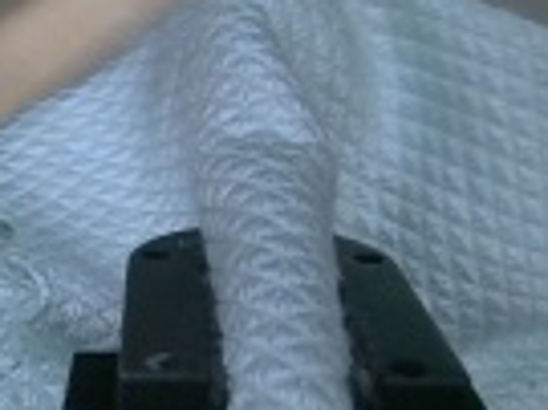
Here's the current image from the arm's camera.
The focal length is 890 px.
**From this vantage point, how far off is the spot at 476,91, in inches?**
Depth: 3.9 in.

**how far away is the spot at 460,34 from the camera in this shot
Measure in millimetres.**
I'd say 99 mm.

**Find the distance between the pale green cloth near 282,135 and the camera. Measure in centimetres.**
9.1 cm or so.

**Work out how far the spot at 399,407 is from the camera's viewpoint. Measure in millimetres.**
Approximately 72 mm.

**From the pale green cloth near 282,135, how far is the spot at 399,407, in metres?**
Estimated: 0.031 m.

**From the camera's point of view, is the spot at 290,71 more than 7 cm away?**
yep

